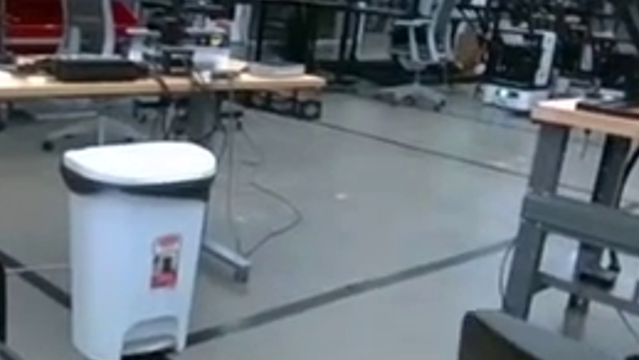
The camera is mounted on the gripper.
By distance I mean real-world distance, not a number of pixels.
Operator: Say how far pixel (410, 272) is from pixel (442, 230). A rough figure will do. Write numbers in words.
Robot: two feet
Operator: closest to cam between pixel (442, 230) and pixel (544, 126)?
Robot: pixel (544, 126)
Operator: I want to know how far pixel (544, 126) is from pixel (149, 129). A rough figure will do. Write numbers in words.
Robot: nine feet
